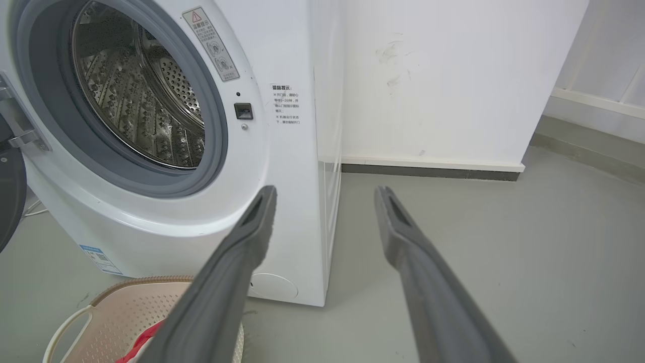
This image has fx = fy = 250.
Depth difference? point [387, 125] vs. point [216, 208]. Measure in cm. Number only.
46.5
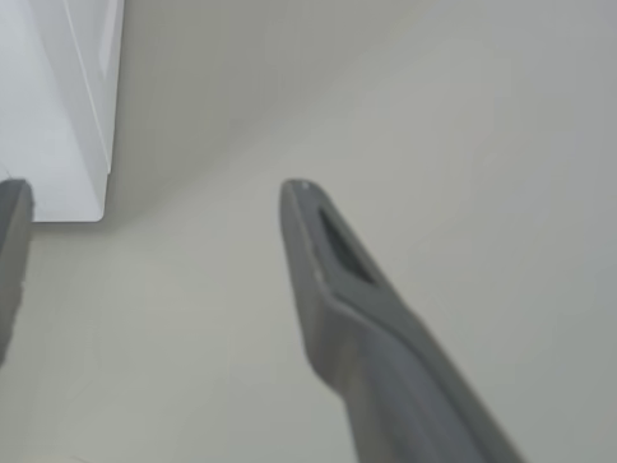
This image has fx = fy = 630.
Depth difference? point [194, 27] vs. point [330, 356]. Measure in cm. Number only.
48.8
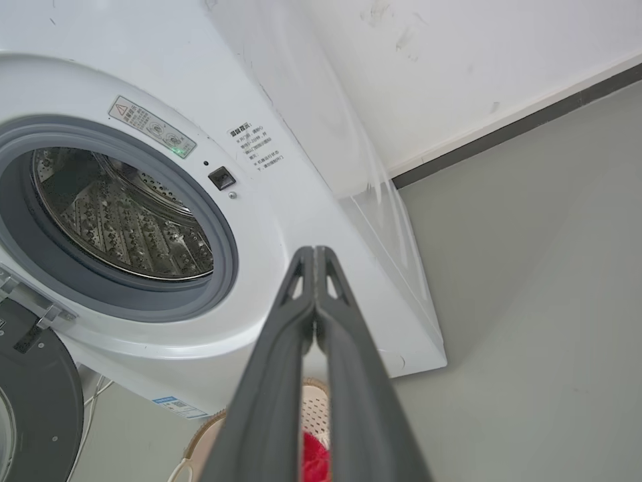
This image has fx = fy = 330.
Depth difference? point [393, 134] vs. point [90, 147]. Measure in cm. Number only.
58.4
